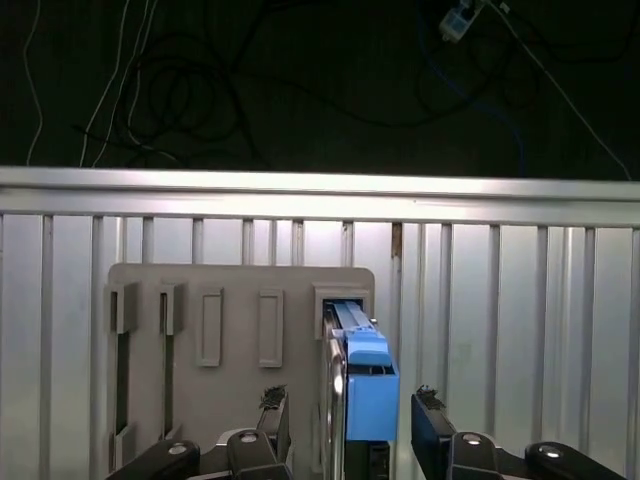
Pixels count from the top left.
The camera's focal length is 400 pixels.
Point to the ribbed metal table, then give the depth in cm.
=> (520, 301), 32cm
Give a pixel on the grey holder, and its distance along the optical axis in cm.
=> (236, 291), 30cm
